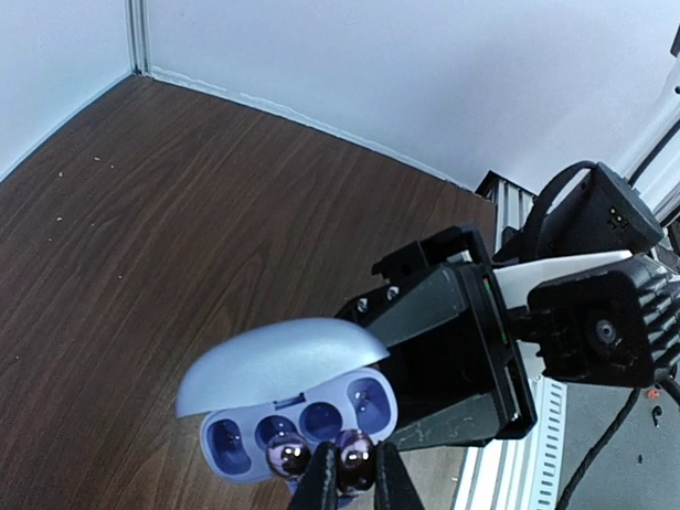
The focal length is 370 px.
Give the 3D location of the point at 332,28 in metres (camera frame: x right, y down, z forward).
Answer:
(-0.013, -0.344, 0.495)

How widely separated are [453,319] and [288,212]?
34.0cm

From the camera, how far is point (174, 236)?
40.3 centimetres

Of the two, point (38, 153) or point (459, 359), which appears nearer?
point (459, 359)

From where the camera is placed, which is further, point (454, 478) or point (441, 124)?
point (441, 124)

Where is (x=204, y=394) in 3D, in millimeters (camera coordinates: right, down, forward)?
(-34, 35, 85)

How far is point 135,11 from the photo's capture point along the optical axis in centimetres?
52.2

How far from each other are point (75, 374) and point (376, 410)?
0.332 metres

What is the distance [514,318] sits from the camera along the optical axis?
0.478ft

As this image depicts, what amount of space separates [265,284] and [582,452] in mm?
426

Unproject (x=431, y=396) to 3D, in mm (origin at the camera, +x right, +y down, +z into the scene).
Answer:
(39, 61, 148)

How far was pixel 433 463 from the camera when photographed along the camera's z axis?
0.313 m

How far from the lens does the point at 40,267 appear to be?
339 mm

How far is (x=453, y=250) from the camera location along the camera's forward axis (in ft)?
0.515

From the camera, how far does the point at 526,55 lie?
0.429m

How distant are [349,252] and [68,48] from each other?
56.8 centimetres

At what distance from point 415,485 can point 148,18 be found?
83.4cm

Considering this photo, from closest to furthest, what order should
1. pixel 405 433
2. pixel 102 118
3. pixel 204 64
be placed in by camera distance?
pixel 405 433 < pixel 102 118 < pixel 204 64

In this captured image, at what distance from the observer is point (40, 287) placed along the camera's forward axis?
327 millimetres

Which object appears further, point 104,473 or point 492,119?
point 492,119

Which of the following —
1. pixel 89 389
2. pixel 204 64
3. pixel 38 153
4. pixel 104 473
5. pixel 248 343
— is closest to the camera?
pixel 248 343

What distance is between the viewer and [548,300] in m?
0.104

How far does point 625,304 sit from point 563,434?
38.5cm
